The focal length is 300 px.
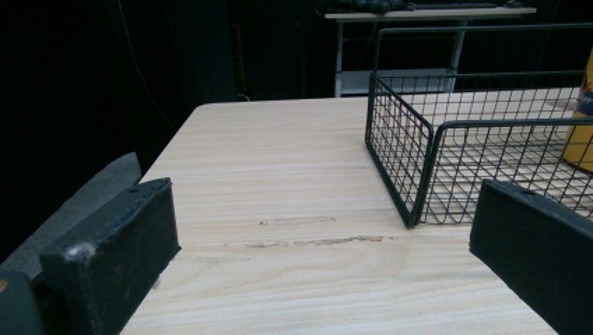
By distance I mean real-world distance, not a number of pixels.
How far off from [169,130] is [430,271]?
1575 mm

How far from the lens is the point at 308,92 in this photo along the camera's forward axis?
196.6 centimetres

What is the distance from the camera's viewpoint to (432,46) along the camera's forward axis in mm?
1748

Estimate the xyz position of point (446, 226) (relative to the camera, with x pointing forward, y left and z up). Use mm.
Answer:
(221, -110, -43)

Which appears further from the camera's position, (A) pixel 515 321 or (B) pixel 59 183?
(B) pixel 59 183

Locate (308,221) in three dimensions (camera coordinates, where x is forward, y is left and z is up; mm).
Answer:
(233, -9, -41)

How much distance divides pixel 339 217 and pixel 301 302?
0.265ft

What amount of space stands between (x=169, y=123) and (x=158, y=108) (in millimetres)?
117

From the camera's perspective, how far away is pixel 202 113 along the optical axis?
46.4 centimetres

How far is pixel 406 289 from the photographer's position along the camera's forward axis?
17.6 centimetres

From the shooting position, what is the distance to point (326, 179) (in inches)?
11.26

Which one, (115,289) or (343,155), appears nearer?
(115,289)

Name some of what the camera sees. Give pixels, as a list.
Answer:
- cup (583,136)

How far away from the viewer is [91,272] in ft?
0.17

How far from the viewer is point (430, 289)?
175mm

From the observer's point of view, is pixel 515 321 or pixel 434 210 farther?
pixel 434 210

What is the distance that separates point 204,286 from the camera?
18.4 centimetres

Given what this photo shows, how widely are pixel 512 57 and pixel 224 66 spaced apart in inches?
65.38
